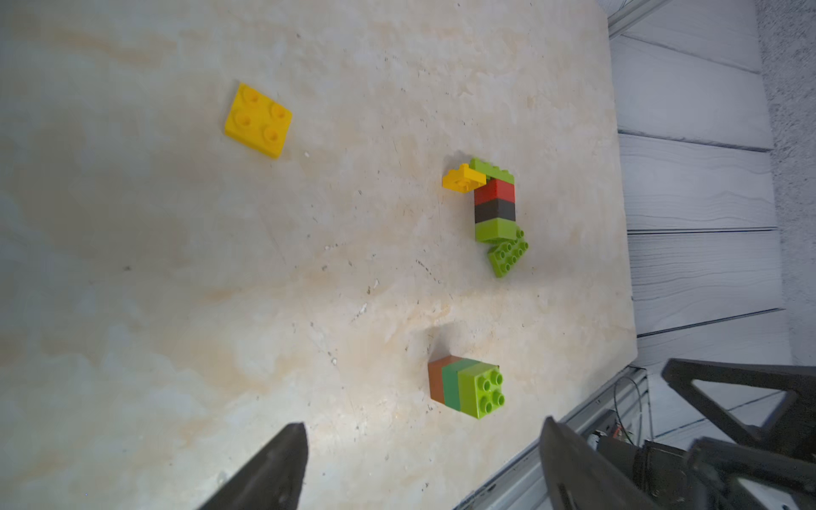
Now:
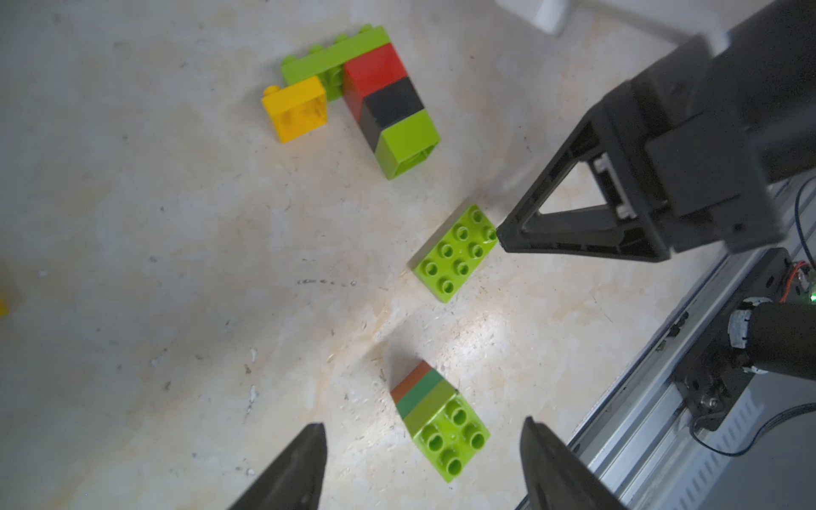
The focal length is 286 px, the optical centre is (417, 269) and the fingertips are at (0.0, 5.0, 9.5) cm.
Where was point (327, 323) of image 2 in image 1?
[418, 294]
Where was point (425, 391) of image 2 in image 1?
[464, 367]
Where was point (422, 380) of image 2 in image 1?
[457, 362]
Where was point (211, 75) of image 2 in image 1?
[429, 133]
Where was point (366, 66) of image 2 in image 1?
[504, 187]
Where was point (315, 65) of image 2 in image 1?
[486, 170]
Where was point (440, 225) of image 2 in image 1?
[486, 282]
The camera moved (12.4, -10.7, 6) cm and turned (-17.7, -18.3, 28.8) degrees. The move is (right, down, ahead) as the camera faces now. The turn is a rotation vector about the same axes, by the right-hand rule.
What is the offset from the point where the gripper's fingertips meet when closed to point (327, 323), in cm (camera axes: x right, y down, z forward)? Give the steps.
In image 1: (418, 294)
Lens distortion: small
With the camera's turn undone = (418, 294) rotated by (17.7, 18.3, -28.8) degrees = (500, 178)
Shift in x = 500 - 327 = 173 px
Pixels from centre = 500 - 417 = 83 px
Depth = (focal length × move right - pixels from centre × move ahead) / shift = (286 × 12.4 - 83 × 6) / 173 = (3546.4 - 498) / 173 = 3048.4 / 173 = 17.6 cm
Right of the camera ≈ -5.6 cm
Down from the camera ≈ 3.1 cm
From the fingertips = (right, down, depth) - fingertips = (-5.6, 3.1, 17.6) - (0.0, 5.0, 9.5) = (-5.6, -1.9, 8.1) cm
Is that point where the fingertips would close? no
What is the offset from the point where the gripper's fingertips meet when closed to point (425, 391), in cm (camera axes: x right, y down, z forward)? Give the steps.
In image 1: (464, 367)
Lens distortion: small
With the camera's turn undone = (464, 367) rotated by (17.7, 18.3, -28.8) degrees = (584, 223)
Shift in y = 223 - 391 = -168 px
Pixels from centre = 223 - 269 = -46 px
Depth = (focal length × move down - pixels from centre × move ahead) / shift = (286 × (-10.7) - (-46) × 6) / (-168) = (-3060.2 - (-276)) / (-168) = -2784.2 / (-168) = 16.6 cm
Right of the camera ≈ 0.4 cm
Down from the camera ≈ 6.6 cm
From the fingertips = (right, down, depth) - fingertips = (0.4, 6.6, 16.6) - (0.0, 5.0, 9.5) = (0.4, 1.6, 7.1) cm
Is that point where the fingertips would close? no
